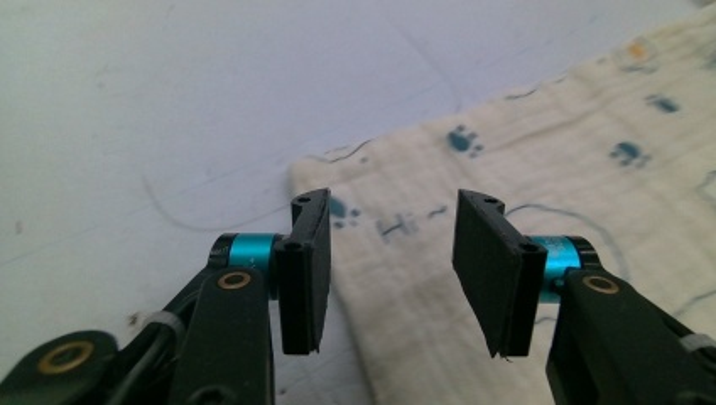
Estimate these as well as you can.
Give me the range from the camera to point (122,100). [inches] 6.2
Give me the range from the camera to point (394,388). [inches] 4.4
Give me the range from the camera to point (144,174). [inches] 5.5
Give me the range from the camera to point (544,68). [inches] 7.5
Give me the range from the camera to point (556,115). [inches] 6.9
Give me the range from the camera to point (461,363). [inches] 4.6
